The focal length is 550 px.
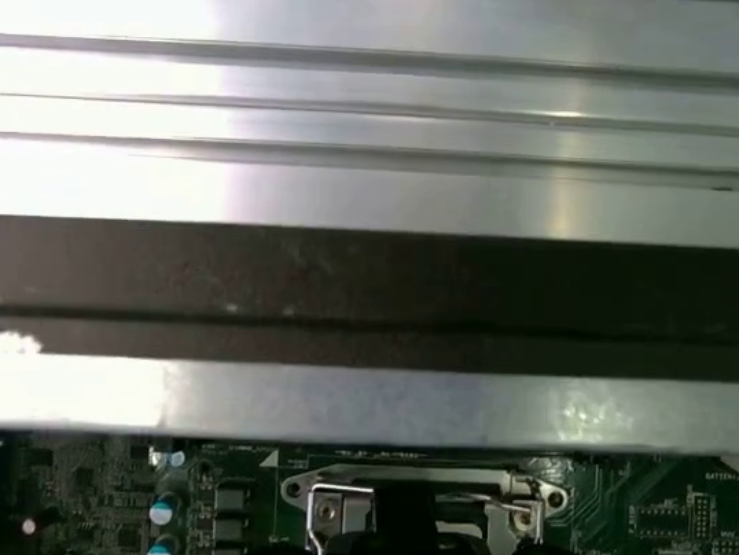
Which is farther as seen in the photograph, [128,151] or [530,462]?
[128,151]

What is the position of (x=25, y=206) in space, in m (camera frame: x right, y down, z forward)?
(-0.140, -0.029, 0.219)

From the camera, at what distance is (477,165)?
23.1 centimetres

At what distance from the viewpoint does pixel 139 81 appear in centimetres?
22.3

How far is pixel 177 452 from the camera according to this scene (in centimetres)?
18.4

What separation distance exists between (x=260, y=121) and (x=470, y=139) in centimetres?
8.7

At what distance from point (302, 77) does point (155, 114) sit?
2.45 inches

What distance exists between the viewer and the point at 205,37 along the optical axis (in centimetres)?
22.3

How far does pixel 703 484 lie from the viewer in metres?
0.20

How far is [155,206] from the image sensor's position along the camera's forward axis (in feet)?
0.74

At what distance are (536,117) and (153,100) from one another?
0.519ft

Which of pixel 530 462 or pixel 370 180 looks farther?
pixel 370 180

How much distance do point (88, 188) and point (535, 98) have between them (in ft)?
0.62

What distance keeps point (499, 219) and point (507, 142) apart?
0.03 metres

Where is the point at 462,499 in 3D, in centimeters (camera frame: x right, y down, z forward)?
(3.2, 7.8, 18.9)

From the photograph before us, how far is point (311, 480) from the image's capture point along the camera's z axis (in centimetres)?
19.1

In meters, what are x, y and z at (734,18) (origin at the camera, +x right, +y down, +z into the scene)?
(0.151, -0.107, 0.227)

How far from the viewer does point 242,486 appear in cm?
18.9

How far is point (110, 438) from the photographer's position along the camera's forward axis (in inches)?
7.54

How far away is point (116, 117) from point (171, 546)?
0.548 feet

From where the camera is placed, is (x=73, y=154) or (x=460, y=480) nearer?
(x=460, y=480)
